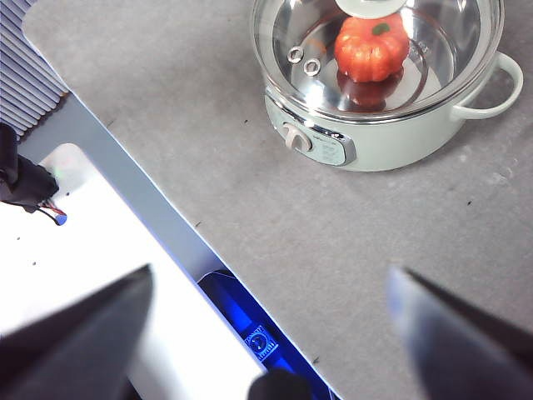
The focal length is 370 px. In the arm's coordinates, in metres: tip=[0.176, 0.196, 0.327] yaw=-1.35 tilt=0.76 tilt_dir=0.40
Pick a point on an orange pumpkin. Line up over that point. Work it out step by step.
Orange pumpkin: at (371, 46)
Spot straight below the gripper: (315, 322)
Gap right in the picture ≈ 0.072 m
Gap up in the picture ≈ 0.276 m
Picture right, in the arm's axes = (cos(yaw), sin(yaw)) = (cos(-1.35), sin(-1.35)) = (0.219, -0.976)
Picture up, in the arm's axes = (-sin(yaw), cos(yaw)) = (0.976, 0.219)
Move = gap right × picture right + gap up × picture up = 0.072 × (0.219, -0.976) + 0.276 × (0.976, 0.219) = (0.285, -0.010) m
New position = tip + move = (0.176, 0.196) + (0.285, -0.010) = (0.461, 0.186) m
Length of the move = √(0.285² + (-0.010)²) = 0.285 m
Lined up to begin with (within 0.02 m)? 0.285 ≥ 0.02, so no
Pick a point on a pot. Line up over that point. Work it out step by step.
Pot: at (411, 112)
Spot straight below the gripper: (315, 322)
Gap right in the picture ≈ 0.097 m
Gap up in the picture ≈ 0.170 m
Picture right, in the arm's axes = (cos(yaw), sin(yaw)) = (cos(-1.35), sin(-1.35)) = (0.219, -0.976)
Picture up, in the arm's axes = (-sin(yaw), cos(yaw)) = (0.976, 0.219)
Move = gap right × picture right + gap up × picture up = 0.097 × (0.219, -0.976) + 0.170 × (0.976, 0.219) = (0.187, -0.057) m
New position = tip + move = (0.176, 0.196) + (0.187, -0.057) = (0.363, 0.139) m
Length of the move = √(0.187² + (-0.057)²) = 0.195 m
Lined up to begin with (within 0.02 m)? 0.195 ≥ 0.02, so no
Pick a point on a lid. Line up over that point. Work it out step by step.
Lid: at (454, 35)
Spot straight below the gripper: (315, 322)
Gap right in the picture ≈ 0.163 m
Gap up in the picture ≈ 0.291 m
Picture right, in the arm's axes = (cos(yaw), sin(yaw)) = (cos(-1.35), sin(-1.35)) = (0.219, -0.976)
Picture up, in the arm's axes = (-sin(yaw), cos(yaw)) = (0.976, 0.219)
Move = gap right × picture right + gap up × picture up = 0.163 × (0.219, -0.976) + 0.291 × (0.976, 0.219) = (0.320, -0.095) m
New position = tip + move = (0.176, 0.196) + (0.320, -0.095) = (0.496, 0.101) m
Length of the move = √(0.320² + (-0.095)²) = 0.334 m
Lined up to begin with (within 0.02 m)? 0.334 ≥ 0.02, so no
